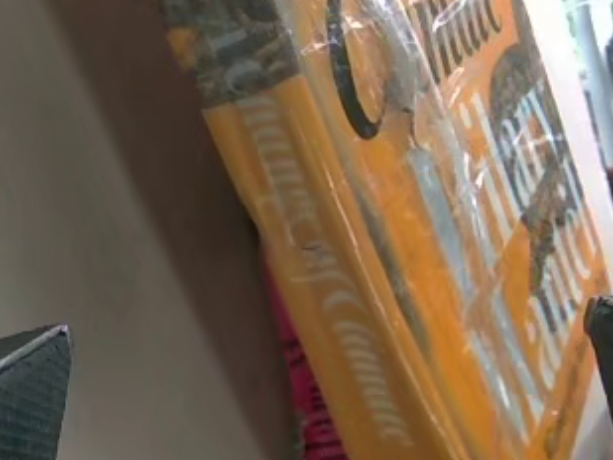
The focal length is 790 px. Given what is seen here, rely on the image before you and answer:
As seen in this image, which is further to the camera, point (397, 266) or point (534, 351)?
point (534, 351)

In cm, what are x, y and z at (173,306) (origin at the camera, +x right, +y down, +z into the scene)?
(-2.9, 1.7, 17.0)

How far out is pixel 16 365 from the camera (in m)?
0.081

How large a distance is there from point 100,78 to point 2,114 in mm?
30

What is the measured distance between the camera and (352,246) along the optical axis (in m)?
0.150

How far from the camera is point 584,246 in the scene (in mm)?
291

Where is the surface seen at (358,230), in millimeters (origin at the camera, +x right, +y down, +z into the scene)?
(10, 0, 151)

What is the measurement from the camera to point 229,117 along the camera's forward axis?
5.75 inches

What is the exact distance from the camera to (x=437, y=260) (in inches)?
6.92

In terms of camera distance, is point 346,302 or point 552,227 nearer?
point 346,302

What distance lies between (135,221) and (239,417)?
0.053 m

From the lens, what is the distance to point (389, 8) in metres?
0.182

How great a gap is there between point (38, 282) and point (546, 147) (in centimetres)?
19.4

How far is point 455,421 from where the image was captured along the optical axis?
0.562 feet

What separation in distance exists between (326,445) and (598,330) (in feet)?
0.391

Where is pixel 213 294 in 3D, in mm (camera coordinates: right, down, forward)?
(-22, 15, 185)

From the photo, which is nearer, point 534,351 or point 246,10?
point 246,10

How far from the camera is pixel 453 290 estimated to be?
18.0 centimetres

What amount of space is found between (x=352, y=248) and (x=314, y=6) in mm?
46

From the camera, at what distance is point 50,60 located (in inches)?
6.09

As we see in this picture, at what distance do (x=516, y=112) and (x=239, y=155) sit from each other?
0.443ft
